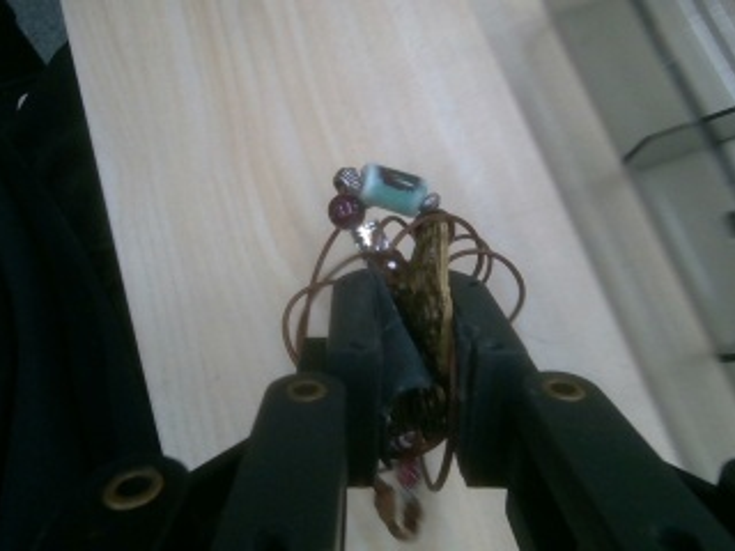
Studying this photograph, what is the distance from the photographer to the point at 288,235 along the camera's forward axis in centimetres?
15.9

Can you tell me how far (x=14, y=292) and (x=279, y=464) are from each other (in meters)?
0.210

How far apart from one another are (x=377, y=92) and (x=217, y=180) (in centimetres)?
6.1

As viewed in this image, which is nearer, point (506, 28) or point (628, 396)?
point (628, 396)

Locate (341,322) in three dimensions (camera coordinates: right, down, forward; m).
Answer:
(-0.004, 0.008, 0.084)

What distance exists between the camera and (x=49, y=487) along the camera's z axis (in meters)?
0.193

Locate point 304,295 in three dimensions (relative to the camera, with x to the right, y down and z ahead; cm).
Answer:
(-1.9, 0.6, 15.1)

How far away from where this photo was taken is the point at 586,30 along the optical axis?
167 millimetres

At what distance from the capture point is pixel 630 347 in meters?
0.146

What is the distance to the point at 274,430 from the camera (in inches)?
2.43

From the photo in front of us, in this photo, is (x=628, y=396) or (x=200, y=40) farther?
(x=200, y=40)

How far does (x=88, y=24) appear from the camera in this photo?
18.1 centimetres

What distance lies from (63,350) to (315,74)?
161 millimetres

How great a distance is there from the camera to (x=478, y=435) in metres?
0.075

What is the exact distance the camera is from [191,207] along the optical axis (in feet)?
0.535

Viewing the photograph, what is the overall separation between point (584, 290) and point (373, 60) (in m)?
0.102
